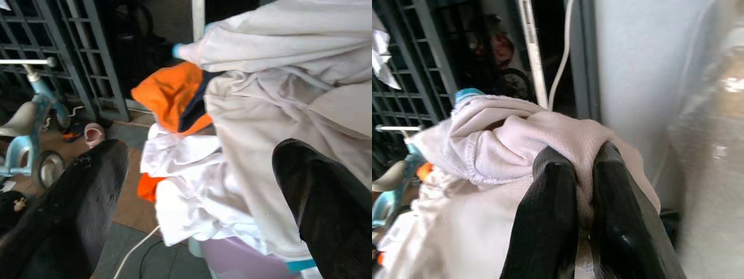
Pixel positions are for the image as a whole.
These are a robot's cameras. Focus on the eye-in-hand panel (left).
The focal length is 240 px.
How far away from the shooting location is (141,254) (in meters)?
0.869

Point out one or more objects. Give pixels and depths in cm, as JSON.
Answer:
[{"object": "orange garment", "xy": [174, 93], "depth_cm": 40.6}]

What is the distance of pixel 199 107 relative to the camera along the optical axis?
1.079ft

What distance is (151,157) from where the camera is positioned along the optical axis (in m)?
0.347

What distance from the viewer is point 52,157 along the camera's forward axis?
1022mm

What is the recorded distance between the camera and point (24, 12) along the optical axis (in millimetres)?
1031

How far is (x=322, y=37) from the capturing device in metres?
0.235

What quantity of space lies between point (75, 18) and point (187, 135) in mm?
961

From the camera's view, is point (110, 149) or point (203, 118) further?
point (203, 118)

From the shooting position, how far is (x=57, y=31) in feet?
3.356

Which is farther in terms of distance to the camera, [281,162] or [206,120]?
[206,120]

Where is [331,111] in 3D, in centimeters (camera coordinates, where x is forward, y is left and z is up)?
(22.9, -14.1, 2.7)

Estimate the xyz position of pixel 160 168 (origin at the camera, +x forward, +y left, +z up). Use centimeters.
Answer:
(31.9, 3.6, -4.0)

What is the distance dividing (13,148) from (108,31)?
2.191 feet

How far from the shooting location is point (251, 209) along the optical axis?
22.2cm

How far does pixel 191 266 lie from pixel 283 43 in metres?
0.820

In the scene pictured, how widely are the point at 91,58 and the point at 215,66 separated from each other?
0.975m

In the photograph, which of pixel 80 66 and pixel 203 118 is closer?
pixel 203 118
